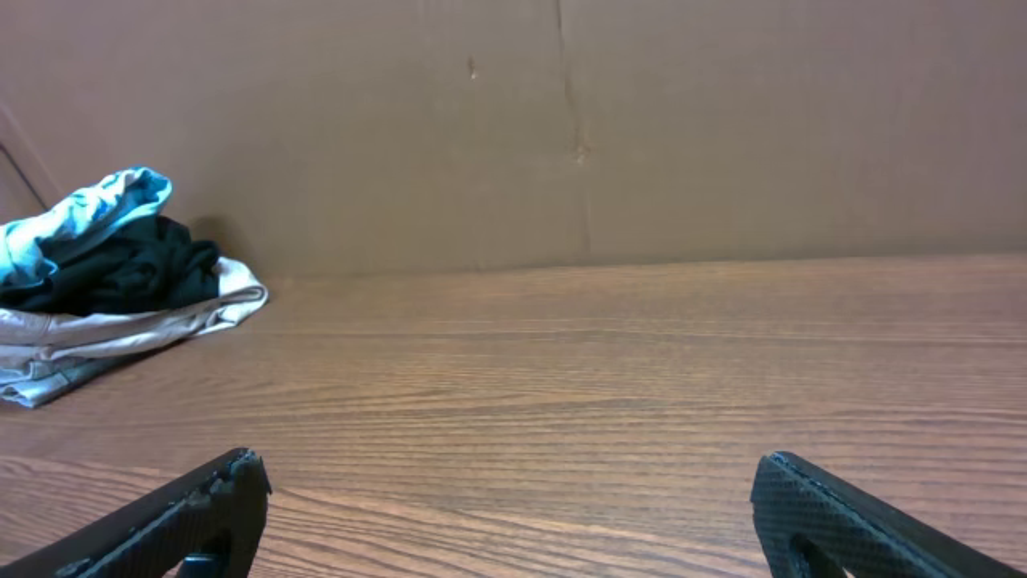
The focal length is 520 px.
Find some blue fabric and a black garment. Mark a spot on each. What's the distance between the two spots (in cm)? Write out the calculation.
Blue fabric: pixel (44, 240), depth ≈ 51.8 cm
Black garment: pixel (145, 272), depth ≈ 57.0 cm
Gap in the image plane ≈ 7.2 cm
Depth gap = 57.0 - 51.8 = 5.2 cm
Distance = sqrt(gap in the image plane^2 + depth gap^2) = sqrt(7.2^2 + 5.2^2) = 8.9 cm
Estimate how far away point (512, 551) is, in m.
0.296
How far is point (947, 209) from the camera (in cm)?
51.8
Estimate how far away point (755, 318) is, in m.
0.474
